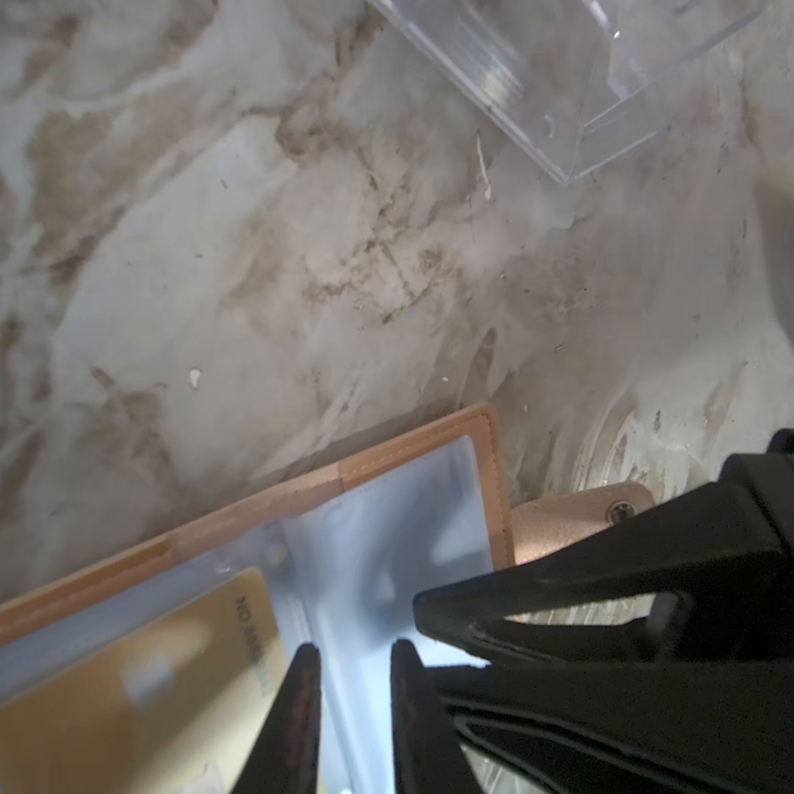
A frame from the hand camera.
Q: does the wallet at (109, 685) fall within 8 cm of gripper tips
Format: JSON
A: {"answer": true}
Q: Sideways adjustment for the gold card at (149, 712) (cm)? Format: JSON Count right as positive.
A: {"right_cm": -4.3}
